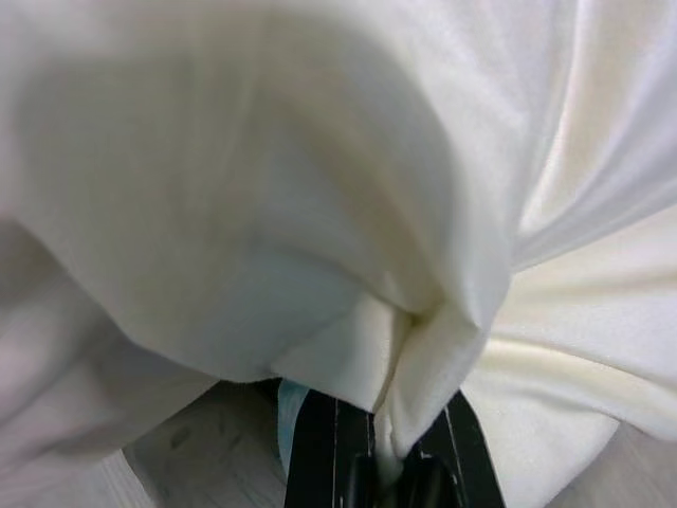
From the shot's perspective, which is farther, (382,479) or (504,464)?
(504,464)

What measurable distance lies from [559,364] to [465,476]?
5.6cm

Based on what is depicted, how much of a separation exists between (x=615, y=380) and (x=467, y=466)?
0.064 meters

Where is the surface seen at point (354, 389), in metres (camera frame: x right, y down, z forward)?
(0.001, 0.023, 0.072)

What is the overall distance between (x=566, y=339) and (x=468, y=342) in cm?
5.8

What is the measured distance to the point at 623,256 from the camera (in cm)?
11.7

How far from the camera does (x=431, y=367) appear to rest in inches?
2.67

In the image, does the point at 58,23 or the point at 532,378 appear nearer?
the point at 58,23

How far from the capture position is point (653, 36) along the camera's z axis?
82mm

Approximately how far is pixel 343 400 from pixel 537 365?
6.0 cm

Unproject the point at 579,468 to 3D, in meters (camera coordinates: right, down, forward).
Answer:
(0.054, 0.050, 0.099)

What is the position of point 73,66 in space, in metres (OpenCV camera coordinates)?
(-0.060, -0.041, 0.092)

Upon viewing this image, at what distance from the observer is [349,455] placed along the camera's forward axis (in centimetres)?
6.6

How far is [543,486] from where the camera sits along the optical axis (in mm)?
96

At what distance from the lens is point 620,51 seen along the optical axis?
87mm

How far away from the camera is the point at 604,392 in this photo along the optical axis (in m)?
0.107

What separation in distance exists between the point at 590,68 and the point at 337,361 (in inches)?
3.11

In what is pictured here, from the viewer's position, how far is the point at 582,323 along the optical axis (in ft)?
0.367

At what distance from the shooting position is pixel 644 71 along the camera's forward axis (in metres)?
0.086

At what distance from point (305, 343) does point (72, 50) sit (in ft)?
0.261

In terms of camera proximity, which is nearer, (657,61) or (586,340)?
(657,61)
